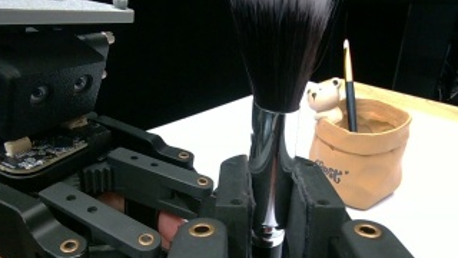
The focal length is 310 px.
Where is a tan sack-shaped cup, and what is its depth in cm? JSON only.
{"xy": [357, 158], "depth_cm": 25.1}
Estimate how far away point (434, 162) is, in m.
0.326
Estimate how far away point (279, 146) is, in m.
0.081
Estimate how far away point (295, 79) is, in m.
0.071
